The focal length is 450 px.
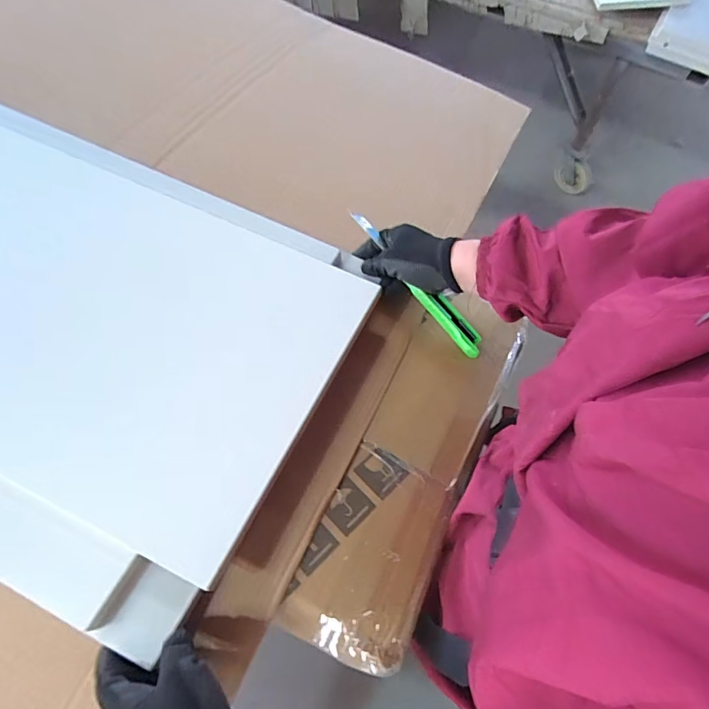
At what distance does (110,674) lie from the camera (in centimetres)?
36.6

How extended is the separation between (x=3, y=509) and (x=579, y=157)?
177.5 centimetres

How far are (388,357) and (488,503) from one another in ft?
0.645

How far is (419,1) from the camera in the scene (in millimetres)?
1347

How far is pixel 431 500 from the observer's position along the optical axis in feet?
1.481

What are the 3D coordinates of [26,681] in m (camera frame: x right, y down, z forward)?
(-0.286, 0.291, 0.423)

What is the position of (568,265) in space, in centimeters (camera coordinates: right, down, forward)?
(18.9, -7.7, 37.4)

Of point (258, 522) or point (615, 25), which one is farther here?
point (615, 25)

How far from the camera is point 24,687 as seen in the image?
422 millimetres

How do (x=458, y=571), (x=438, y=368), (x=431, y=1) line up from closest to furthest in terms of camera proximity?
(x=458, y=571), (x=438, y=368), (x=431, y=1)

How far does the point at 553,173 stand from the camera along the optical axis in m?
1.558

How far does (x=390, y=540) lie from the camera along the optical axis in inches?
17.02

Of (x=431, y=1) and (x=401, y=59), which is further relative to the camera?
(x=431, y=1)

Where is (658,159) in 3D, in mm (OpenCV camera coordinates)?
(1336, -843, 1840)

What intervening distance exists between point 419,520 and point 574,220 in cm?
32.0

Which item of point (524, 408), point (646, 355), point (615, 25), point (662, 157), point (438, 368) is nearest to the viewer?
point (646, 355)

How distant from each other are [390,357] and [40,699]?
17.58 inches

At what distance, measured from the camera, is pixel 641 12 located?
1172 millimetres

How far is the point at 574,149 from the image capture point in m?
1.498

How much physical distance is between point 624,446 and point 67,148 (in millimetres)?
690

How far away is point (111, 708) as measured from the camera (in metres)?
0.341

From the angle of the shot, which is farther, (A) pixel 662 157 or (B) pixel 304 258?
(A) pixel 662 157

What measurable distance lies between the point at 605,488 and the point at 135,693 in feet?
1.199
